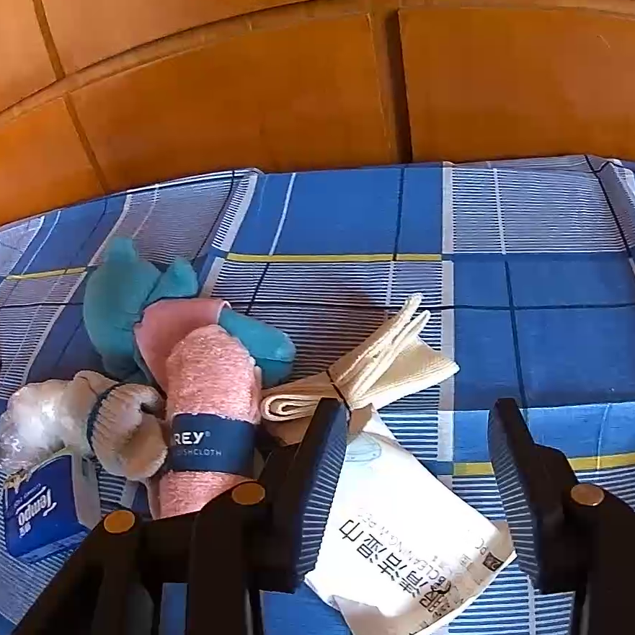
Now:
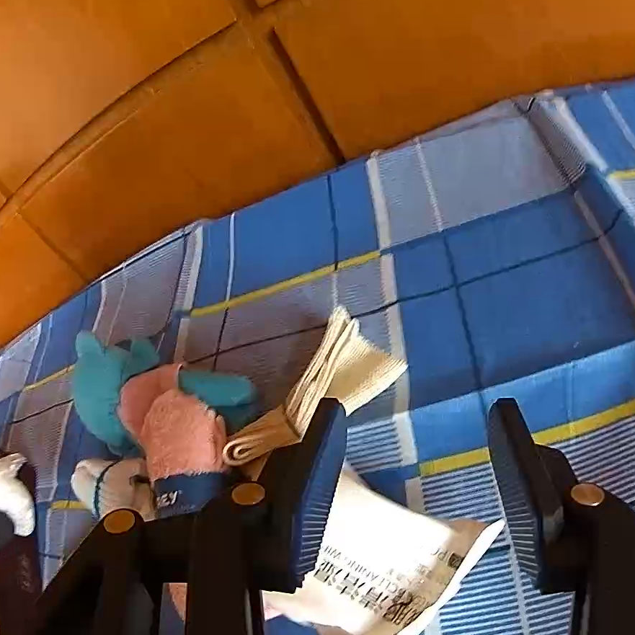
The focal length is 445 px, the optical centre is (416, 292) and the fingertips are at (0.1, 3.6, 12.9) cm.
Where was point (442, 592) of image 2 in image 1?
[474, 589]
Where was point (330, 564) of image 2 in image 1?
[375, 540]
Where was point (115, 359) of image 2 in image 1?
[147, 275]
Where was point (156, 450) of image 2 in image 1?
[186, 382]
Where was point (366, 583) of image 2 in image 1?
[408, 566]
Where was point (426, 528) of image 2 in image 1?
[473, 520]
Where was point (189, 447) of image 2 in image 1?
[227, 390]
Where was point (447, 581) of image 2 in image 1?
[480, 579]
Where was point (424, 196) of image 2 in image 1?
[492, 218]
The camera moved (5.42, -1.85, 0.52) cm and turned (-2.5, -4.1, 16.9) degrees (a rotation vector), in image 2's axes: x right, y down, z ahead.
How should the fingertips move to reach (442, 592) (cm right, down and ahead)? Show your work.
Same point in image 1: (474, 589)
Lens distortion: too large to triangulate
Depth ≈ 13.6 cm
Right of the camera ≈ 1.0 cm
Down from the camera ≈ 11.0 cm
Offset = (right, down, depth) - fingertips = (1.0, 11.0, 13.6) - (0.1, 3.6, 12.9) = (0.9, 7.4, 0.7) cm
Is that point where the fingertips would close? no
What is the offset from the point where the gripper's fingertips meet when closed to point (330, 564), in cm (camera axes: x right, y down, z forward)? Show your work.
Same point in image 1: (375, 540)
Lens distortion: too large to triangulate
Depth ≈ 14.1 cm
Right of the camera ≈ -3.2 cm
Down from the camera ≈ 10.1 cm
Offset = (right, down, depth) - fingertips = (-3.2, 10.1, 14.1) - (0.1, 3.6, 12.9) = (-3.3, 6.5, 1.2) cm
Is that point where the fingertips would close? no
